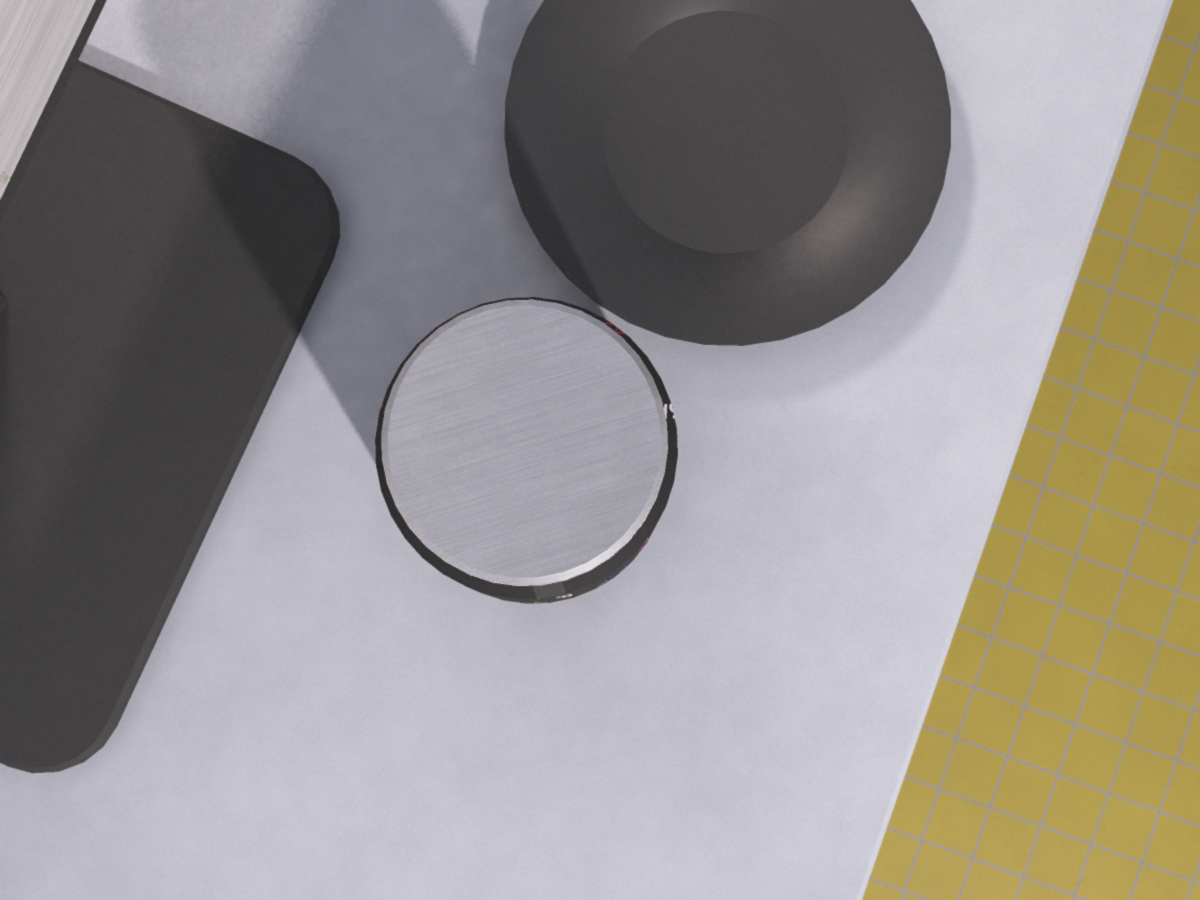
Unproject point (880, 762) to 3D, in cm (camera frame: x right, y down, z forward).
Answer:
(9.2, 10.2, 73.4)

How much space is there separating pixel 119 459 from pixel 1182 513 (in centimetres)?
97.0

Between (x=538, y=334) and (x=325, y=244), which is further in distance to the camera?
(x=325, y=244)

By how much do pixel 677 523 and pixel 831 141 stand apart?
5.41 inches

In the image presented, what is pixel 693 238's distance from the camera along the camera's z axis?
2.442 ft

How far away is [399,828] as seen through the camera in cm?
73.2

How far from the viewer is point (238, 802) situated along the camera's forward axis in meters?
0.732

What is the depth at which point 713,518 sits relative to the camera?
2.430 feet

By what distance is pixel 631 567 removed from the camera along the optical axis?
29.10 inches

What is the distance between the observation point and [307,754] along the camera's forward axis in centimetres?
73.4

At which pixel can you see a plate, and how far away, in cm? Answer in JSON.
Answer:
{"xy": [728, 156], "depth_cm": 74.7}

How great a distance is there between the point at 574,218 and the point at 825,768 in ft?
0.651

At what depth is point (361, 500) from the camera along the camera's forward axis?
74.1 centimetres

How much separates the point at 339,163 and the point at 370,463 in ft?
0.333

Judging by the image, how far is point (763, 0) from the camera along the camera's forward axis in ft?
2.457

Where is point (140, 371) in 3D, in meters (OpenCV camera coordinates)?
(-0.151, -0.026, 0.734)

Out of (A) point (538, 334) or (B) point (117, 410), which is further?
(B) point (117, 410)
